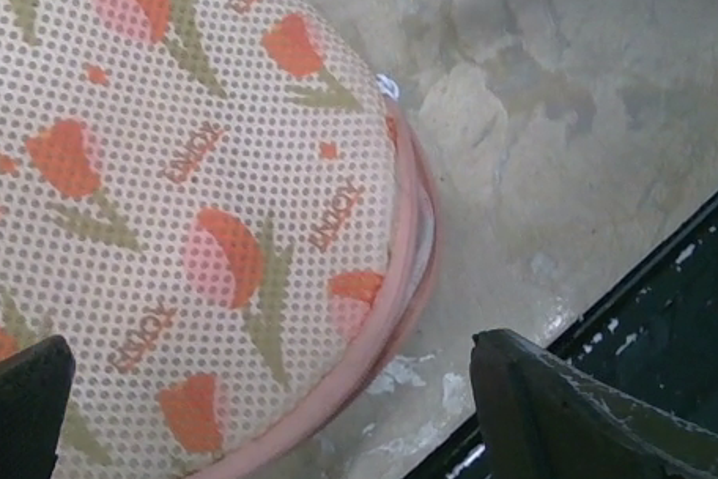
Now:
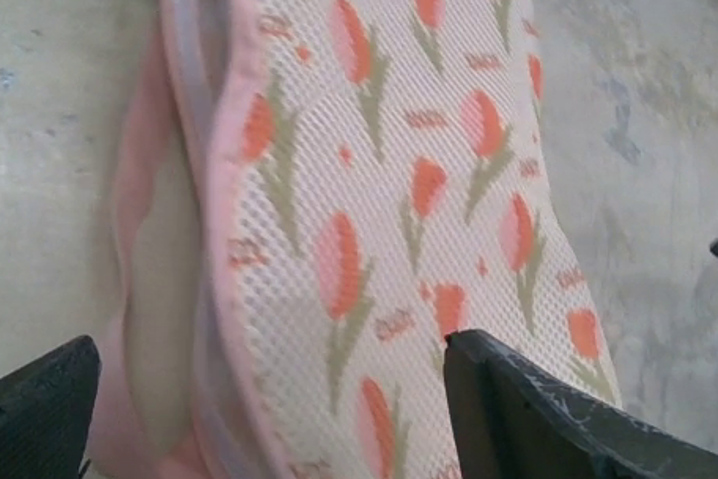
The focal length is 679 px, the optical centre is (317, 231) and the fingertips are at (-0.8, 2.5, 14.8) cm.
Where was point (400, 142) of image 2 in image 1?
out of view
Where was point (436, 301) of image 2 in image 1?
[35, 161]
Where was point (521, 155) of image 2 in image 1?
out of view
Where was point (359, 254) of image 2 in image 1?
out of view
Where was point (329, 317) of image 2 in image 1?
out of view
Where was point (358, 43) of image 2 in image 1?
out of view
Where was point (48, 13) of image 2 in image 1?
out of view
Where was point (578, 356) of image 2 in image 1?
[295, 81]
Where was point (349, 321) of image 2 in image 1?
out of view
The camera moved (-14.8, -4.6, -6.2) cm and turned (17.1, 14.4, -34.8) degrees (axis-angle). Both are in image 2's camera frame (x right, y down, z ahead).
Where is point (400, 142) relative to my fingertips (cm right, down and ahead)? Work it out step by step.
Match in image 1: out of view, so can't triangulate
Estimated depth ≈ 22.2 cm
Right of the camera = (x − centre x) × depth / focal length = (400 − 317) × 22.2 / 679 = 2.7 cm
Down from the camera = (y − centre y) × depth / focal length = (142 − 231) × 22.2 / 679 = -2.9 cm
Offset = (right, down, depth) − fingertips = (2.7, -2.9, 22.2) − (-0.8, 2.5, 14.8) = (3.5, -5.4, 7.4) cm
Between the fingers? no
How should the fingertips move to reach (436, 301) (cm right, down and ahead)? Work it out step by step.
Match in image 1: (35, 161)
Lens distortion: small
With the camera's turn undone = (35, 161) rotated by (-17.1, -14.4, 34.8) degrees = (-128, 136)
Disparity in x = -128 − 436 = -564 px
Pixels from centre = -128 − 317 = -445 px
Depth = (focal length × move right − pixels from centre × move ahead) / disparity = (679 × (-14.8) − (-445) × (-6.2)) / (-564) = (-10049.2 − 2759) / (-564) = -12808.2 / (-564) = 22.7 cm
Right of the camera = (x − centre x) × depth / focal length = (436 − 317) × 22.7 / 679 = 4.0 cm
Down from the camera = (y − centre y) × depth / focal length = (301 − 231) × 22.7 / 679 = 2.3 cm
Offset = (right, down, depth) − fingertips = (4.0, 2.3, 22.7) − (-0.8, 2.5, 14.8) = (4.8, -0.2, 7.9) cm
Between the fingers? no
